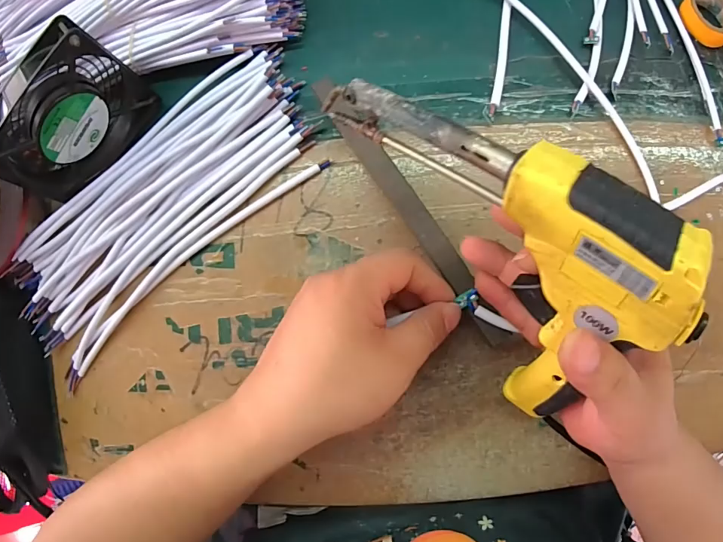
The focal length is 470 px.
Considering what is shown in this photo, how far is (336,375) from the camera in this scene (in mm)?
213

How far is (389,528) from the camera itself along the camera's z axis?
268 mm

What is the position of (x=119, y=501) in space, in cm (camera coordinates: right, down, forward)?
(-13.6, 12.6, 20.9)

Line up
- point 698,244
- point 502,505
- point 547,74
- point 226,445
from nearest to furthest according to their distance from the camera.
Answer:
point 698,244
point 226,445
point 502,505
point 547,74

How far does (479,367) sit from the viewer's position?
297 millimetres

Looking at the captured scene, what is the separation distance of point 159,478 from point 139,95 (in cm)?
29.0

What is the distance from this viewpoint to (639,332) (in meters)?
0.156

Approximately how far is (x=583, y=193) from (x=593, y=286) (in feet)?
0.128

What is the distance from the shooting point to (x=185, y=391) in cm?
32.4

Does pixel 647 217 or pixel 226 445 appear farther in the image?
pixel 226 445

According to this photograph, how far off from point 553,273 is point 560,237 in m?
0.020

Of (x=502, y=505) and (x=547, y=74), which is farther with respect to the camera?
(x=547, y=74)

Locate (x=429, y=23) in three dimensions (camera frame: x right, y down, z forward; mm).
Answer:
(50, -194, 323)

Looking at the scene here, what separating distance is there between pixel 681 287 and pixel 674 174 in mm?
214

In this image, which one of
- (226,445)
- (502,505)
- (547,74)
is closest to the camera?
(226,445)

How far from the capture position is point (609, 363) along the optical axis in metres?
0.161

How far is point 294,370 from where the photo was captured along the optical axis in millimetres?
217

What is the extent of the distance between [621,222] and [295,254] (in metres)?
0.226

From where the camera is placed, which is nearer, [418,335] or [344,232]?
[418,335]

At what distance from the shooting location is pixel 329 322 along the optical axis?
0.721ft

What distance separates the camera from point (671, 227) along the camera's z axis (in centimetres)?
13.3

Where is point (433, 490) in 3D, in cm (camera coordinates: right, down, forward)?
(4.8, 15.1, 29.3)

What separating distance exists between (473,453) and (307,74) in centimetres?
30.0
